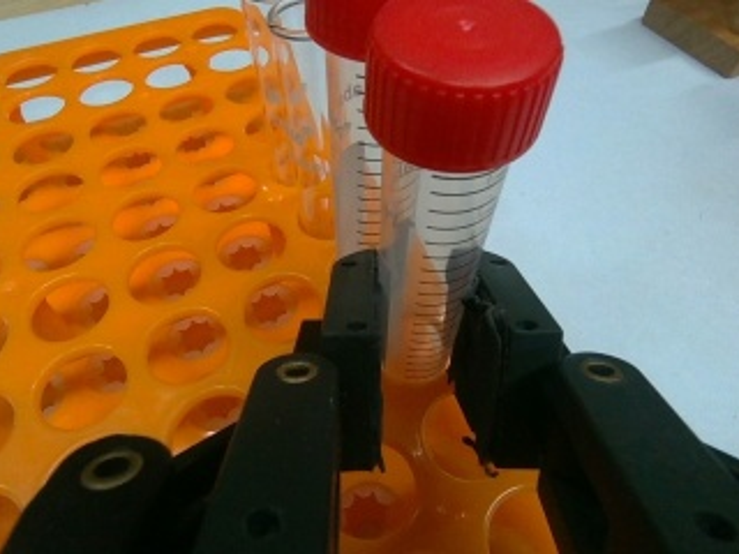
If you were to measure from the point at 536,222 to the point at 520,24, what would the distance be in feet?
0.54

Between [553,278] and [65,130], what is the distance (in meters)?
0.17

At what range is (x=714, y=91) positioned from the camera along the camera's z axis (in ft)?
0.85

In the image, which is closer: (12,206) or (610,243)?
(12,206)

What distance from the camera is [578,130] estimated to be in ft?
0.78

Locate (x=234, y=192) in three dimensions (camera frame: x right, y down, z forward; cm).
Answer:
(-3.9, -2.4, 14.4)

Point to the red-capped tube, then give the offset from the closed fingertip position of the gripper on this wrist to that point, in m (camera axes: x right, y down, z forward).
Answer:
(453, 195), offset (-0.001, -0.016, -0.054)

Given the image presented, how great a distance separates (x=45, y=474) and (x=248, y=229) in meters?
0.07

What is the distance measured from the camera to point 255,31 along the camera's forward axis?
110 millimetres

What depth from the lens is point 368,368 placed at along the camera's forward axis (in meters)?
0.07

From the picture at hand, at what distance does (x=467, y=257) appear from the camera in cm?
7.1

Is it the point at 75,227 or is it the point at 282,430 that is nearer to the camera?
the point at 282,430

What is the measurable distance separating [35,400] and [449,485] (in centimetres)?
8.6

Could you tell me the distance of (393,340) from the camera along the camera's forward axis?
8.8 cm

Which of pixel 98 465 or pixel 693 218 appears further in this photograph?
pixel 693 218

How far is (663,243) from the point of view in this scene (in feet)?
0.64

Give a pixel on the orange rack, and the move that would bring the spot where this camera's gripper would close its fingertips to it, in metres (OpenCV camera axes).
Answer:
[56, 264], offset (-0.094, -0.010, 0.020)

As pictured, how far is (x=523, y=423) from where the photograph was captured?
7.8 cm

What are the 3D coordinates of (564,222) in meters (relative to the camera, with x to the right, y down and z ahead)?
(0.078, -0.022, 0.201)
